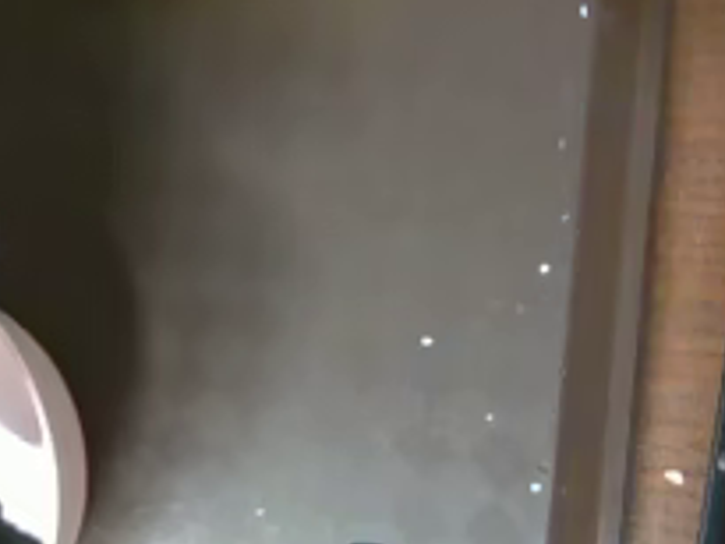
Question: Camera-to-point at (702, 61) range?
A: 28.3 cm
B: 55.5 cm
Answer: A: 28.3 cm

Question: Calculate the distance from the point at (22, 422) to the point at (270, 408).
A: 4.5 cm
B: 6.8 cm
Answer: B: 6.8 cm

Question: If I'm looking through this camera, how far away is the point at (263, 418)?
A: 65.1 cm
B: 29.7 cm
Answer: B: 29.7 cm

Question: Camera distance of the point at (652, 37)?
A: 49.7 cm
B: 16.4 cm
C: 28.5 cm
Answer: C: 28.5 cm

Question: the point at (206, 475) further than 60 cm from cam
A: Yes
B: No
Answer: B: No

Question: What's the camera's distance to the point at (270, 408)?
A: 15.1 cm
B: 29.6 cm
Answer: B: 29.6 cm

